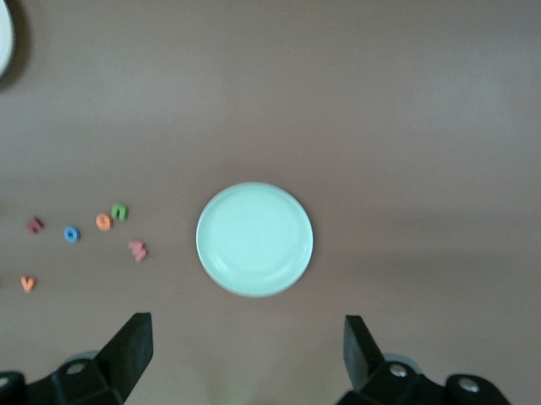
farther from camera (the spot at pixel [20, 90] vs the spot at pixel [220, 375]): spot at pixel [220, 375]
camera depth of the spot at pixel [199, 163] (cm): 55.7
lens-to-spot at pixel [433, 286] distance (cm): 57.7
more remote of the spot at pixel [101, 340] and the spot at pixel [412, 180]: spot at pixel [101, 340]
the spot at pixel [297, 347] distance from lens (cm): 61.6
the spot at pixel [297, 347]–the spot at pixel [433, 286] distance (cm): 27.2
